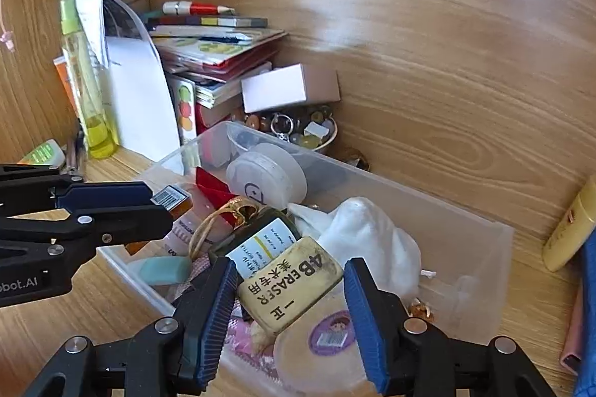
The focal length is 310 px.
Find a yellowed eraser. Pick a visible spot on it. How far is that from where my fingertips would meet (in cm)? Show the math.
Where the fingertips would meet: at (290, 277), depth ≈ 12.9 cm
Yellowed eraser: at (282, 290), depth ≈ 11.7 cm
Forward = object depth - fingertip depth = 11.7 - 12.9 = -1.2 cm
Right of the fingertips ≈ -0.3 cm
Down from the fingertips ≈ 0.2 cm
Straight-line distance = √(forward² + right² + down²) = √((-1.2)² + (-0.3)² + 0.2²) = 1.3 cm
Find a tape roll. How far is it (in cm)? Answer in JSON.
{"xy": [316, 354], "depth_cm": 13.0}
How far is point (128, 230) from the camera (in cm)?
13.4
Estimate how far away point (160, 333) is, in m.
0.073
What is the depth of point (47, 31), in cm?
29.3
